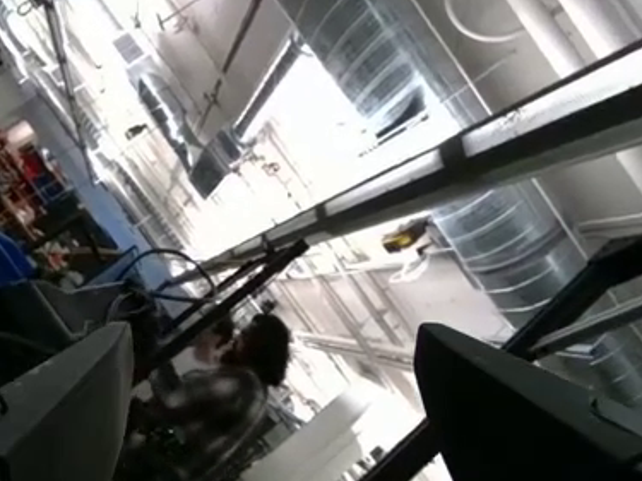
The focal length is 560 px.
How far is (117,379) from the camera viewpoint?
8.8 centimetres

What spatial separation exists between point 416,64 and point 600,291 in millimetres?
1808

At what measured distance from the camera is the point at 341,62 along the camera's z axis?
8.953ft

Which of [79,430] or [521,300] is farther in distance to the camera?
[521,300]

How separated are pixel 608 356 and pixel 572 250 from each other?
0.568 metres

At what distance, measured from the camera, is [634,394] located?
304.3 centimetres

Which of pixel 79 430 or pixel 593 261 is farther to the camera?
pixel 593 261

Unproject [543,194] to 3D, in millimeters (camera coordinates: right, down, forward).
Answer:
(1072, -224, 2909)

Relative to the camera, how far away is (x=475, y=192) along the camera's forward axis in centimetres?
201.5

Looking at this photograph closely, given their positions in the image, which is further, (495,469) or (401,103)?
(401,103)

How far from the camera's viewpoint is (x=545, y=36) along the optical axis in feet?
7.113

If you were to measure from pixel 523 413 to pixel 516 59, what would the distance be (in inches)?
103.58

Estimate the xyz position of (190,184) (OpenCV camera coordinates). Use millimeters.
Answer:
(-1357, -588, 5662)

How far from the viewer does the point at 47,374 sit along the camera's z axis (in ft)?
0.243

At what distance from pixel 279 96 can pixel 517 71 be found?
72.79 inches

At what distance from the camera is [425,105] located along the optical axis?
2565 millimetres

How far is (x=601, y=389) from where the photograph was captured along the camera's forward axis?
3.082m
